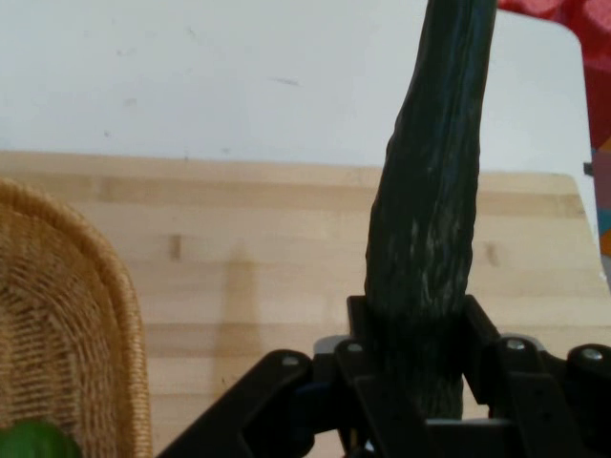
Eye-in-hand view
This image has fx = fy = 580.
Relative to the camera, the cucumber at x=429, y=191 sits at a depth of 15.5 cm.
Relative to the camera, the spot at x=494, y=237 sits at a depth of 47.6 cm.
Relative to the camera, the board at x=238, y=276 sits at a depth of 43.0 cm.
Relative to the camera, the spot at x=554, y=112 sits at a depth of 57.2 cm.
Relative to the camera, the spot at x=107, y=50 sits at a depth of 53.8 cm.
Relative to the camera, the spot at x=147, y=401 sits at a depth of 30.4 cm.
